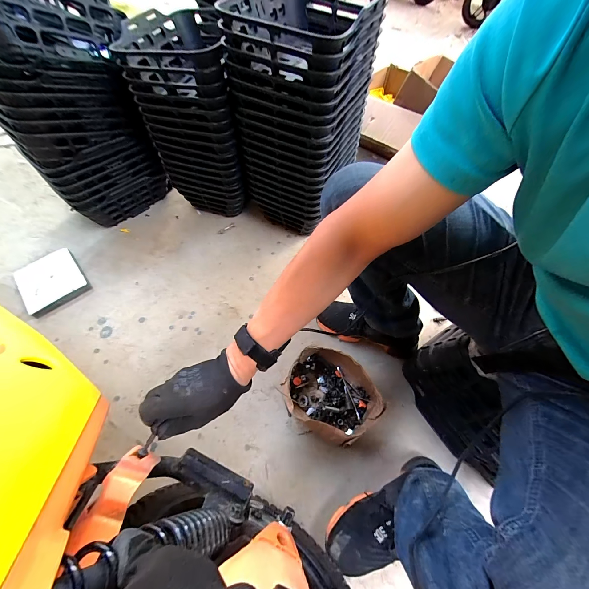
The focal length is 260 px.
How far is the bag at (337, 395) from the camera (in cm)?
59.8
